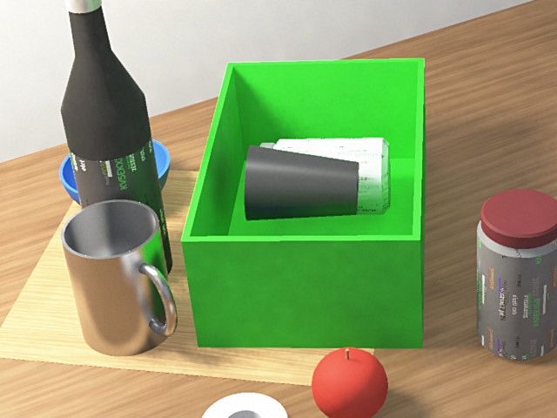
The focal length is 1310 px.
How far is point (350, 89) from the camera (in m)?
1.34
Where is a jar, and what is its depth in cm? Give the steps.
Location: (517, 274)
Endpoints: (516, 189), (516, 359)
Apparent size = 359 - 189 = 170 px
Real size ~ 14.6 cm
Depth = focal length * real size / apparent size = 1310 * 14.6 / 170 = 112.5 cm
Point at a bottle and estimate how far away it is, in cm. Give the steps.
Location: (108, 122)
Endpoints: (68, 145), (150, 131)
Apparent size = sqrt((150 - 68)**2 + (145 - 131)**2) = 83 px
Real size ~ 7.4 cm
Depth = focal length * real size / apparent size = 1310 * 7.4 / 83 = 116.8 cm
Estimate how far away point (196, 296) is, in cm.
113.8
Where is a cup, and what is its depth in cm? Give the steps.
Location: (298, 185)
Endpoints: (244, 182), (358, 182)
Apparent size = 358 - 244 = 114 px
Real size ~ 10.4 cm
Depth = focal length * real size / apparent size = 1310 * 10.4 / 114 = 119.5 cm
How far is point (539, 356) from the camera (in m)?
1.12
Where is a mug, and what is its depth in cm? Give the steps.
Location: (119, 284)
Endpoints: (104, 201), (134, 355)
Apparent size = sqrt((134 - 104)**2 + (355 - 201)**2) = 157 px
Real size ~ 14.0 cm
Depth = focal length * real size / apparent size = 1310 * 14.0 / 157 = 116.8 cm
